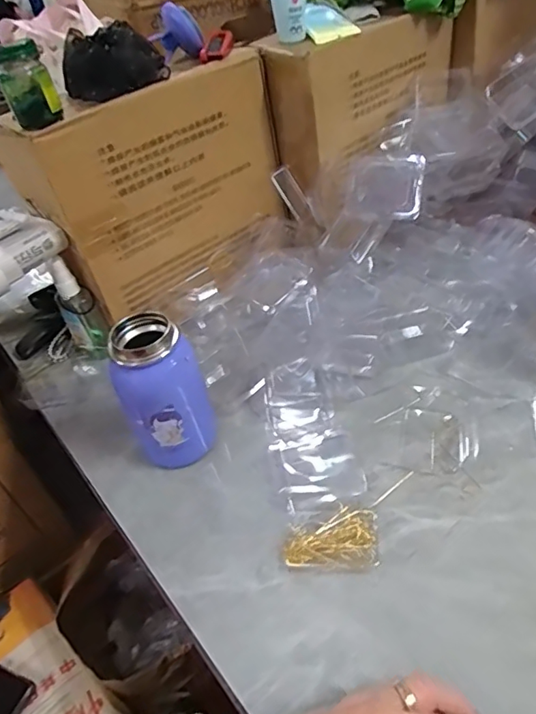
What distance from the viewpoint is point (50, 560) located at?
820mm

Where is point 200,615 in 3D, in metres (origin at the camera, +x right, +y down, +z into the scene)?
(-0.050, 0.194, 0.409)

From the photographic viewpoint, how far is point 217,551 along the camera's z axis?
44.4cm

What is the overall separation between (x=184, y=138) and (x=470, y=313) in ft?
1.25

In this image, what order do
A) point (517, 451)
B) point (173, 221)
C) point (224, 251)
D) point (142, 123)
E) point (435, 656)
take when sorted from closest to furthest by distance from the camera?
point (435, 656), point (517, 451), point (142, 123), point (173, 221), point (224, 251)

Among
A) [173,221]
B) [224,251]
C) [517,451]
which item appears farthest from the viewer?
[224,251]

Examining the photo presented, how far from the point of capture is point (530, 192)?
2.237ft

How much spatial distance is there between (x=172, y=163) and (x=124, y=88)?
8.6cm

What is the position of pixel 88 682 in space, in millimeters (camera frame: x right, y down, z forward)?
(-209, 382, 648)

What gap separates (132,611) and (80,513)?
0.17 meters

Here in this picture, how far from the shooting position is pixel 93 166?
0.53m

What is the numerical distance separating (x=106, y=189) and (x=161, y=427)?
0.864 ft

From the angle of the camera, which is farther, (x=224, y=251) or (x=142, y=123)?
(x=224, y=251)

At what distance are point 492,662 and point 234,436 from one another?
28.3 cm

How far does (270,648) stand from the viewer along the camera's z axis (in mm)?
384

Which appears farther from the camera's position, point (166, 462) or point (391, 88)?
point (391, 88)

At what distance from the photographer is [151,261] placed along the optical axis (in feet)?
2.04

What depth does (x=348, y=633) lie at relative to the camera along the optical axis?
14.96 inches

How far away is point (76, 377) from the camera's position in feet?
2.05

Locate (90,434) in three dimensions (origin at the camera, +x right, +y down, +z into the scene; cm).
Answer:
(-18.6, 8.1, 57.0)

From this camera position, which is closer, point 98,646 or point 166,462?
point 166,462

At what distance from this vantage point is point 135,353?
43.0cm

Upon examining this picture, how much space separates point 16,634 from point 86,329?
41.2 centimetres
